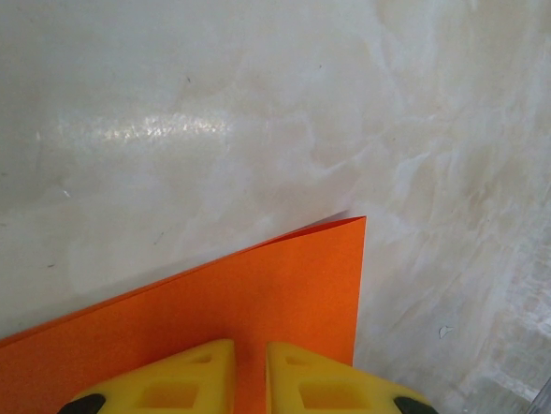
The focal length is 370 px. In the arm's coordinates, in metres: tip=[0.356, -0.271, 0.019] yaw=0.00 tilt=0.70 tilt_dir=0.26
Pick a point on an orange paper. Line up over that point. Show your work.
Orange paper: pixel (290, 288)
Where the gripper would land: (245, 355)
Offset right in the image ≈ 0.015 m
Offset up in the image ≈ 0.015 m
Image right, in the arm's axes = (cos(yaw), sin(yaw)) = (cos(0.00), sin(0.00)) = (1.000, 0.000)
Image up, in the arm's axes = (-sin(yaw), cos(yaw)) = (0.000, 1.000)
Move = offset right * image right + offset up * image up = 0.015 * (1.000, 0.000) + 0.015 * (0.000, 1.000) = (0.015, 0.015) m
Goal = tip + move = (0.356, -0.271) + (0.015, 0.015) = (0.371, -0.256) m
Distance to move = sqrt(0.015^2 + 0.015^2) = 0.021 m
Lined up before moving (within 0.02 m)? 0.021 >= 0.02, so no
